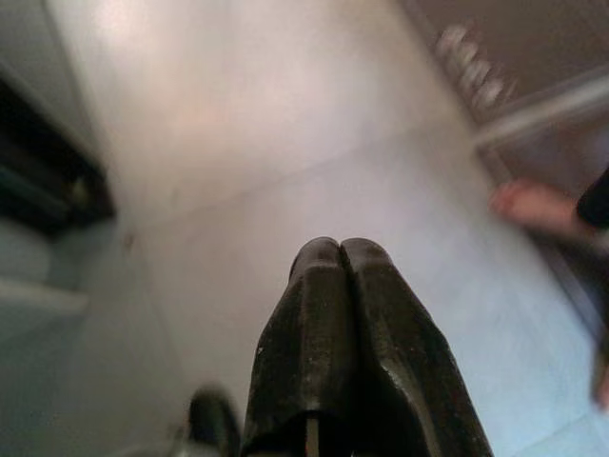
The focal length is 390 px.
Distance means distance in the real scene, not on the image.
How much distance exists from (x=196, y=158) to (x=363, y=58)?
1.441 feet

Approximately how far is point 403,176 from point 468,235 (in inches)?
6.87

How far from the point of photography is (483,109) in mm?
852

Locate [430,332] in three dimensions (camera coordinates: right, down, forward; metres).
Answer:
(0.020, 0.017, 0.062)

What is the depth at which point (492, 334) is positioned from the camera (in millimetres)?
685

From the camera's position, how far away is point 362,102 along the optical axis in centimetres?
84.7

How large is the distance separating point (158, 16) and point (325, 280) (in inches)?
39.48

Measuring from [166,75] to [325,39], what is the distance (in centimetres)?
36.7

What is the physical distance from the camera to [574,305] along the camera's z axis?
27.13 inches

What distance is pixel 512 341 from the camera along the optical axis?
2.243ft

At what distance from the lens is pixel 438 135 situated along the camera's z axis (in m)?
0.836

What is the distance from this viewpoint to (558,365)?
2.218ft

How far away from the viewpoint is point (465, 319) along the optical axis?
68.8 cm

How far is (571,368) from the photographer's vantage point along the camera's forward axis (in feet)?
2.207

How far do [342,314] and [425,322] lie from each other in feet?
0.045

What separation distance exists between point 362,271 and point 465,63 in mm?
963

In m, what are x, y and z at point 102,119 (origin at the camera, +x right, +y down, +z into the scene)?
(-0.429, -0.221, 0.813)

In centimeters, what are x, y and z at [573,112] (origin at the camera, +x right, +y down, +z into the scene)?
(59.4, -24.6, 85.1)
